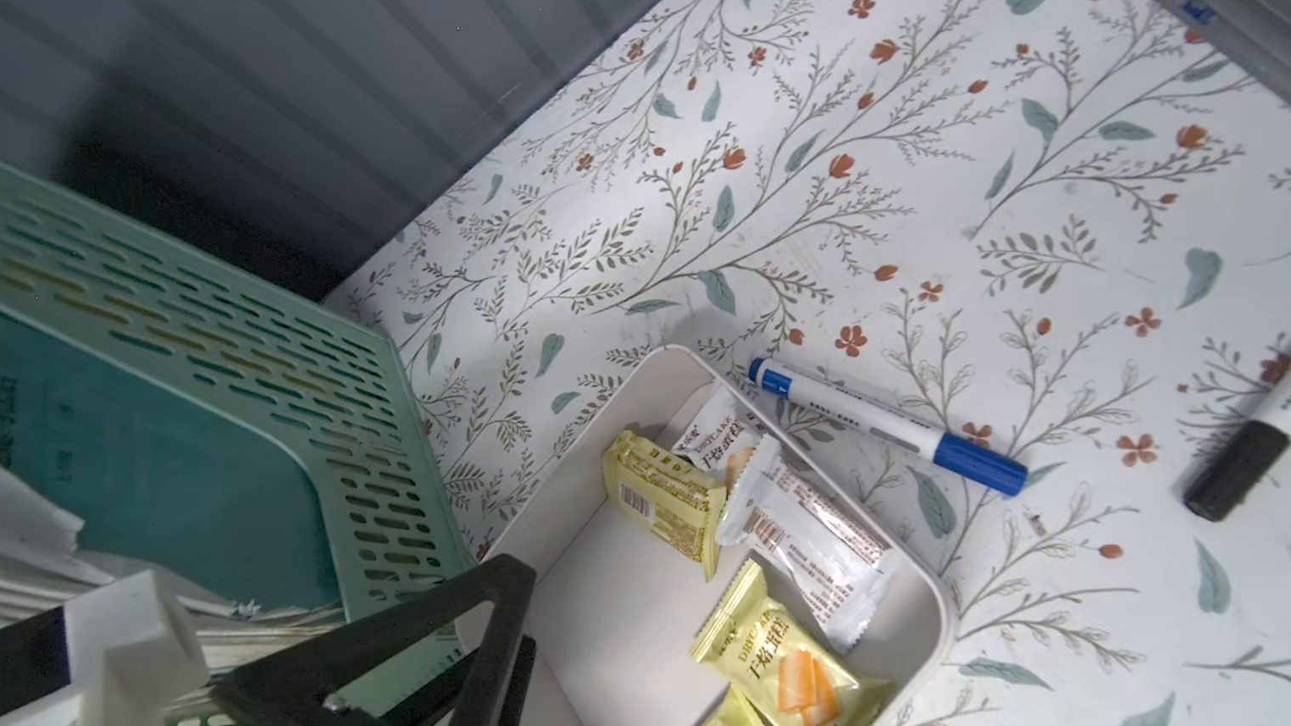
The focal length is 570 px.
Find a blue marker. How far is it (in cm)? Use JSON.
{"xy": [942, 448], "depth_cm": 26.1}
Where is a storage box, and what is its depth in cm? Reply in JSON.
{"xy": [626, 600], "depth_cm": 31.7}
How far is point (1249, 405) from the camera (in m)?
0.231
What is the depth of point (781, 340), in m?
0.326
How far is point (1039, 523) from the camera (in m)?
0.251
